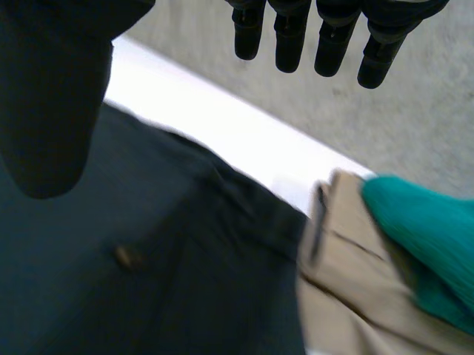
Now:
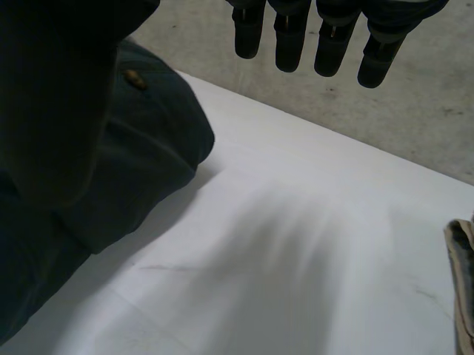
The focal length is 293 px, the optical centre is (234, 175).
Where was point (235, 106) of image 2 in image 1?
[145, 63]
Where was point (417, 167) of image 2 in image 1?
[309, 139]
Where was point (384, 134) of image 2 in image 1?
[285, 107]
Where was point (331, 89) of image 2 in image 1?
[242, 58]
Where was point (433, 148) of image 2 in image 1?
[323, 123]
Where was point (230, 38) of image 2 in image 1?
out of view
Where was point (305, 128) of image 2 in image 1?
[215, 93]
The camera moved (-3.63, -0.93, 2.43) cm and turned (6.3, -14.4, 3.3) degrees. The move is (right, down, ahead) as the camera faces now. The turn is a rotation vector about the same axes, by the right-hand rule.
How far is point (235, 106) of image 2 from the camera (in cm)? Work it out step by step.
Same point in image 1: (145, 63)
Lens distortion: small
Without the rotation = (145, 63) rotated by (-6.3, 14.4, -3.3) degrees = (218, 105)
Disparity in x = 218 − 235 = -17 px
Pixels from centre = 218 − 234 = -16 px
Depth = (focal length × move right − pixels from centre × move ahead) ÷ disparity = (293 × (-3.63) − (-16) × 2.43) ÷ (-17) = (-1063.59 − (-38.88)) ÷ (-17) = -1024.71 ÷ (-17) = 60.3 cm
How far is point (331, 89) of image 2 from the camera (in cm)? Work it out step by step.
Same point in image 1: (242, 58)
Lens distortion: small
Without the rotation = (242, 58) rotated by (-6.3, 14.4, -3.3) degrees = (310, 88)
Disparity in x = 310 − 331 = -21 px
Pixels from centre = 310 − 234 = 76 px
Depth = (focal length × move right − pixels from centre × move ahead) ÷ disparity = (293 × (-3.63) − 76 × 2.43) ÷ (-21) = (-1063.59 − 184.68) ÷ (-21) = -1248.27 ÷ (-21) = 59.4 cm
